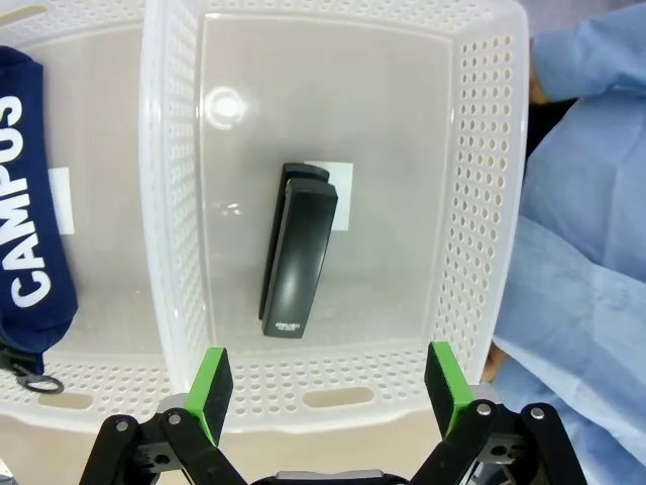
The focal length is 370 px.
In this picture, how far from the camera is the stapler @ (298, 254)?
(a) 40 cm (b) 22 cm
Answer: b
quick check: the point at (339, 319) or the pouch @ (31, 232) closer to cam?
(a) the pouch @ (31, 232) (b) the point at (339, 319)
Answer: a
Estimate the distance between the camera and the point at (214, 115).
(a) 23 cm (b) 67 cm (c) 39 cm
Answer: a
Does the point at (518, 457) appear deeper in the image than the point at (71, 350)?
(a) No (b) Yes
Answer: a
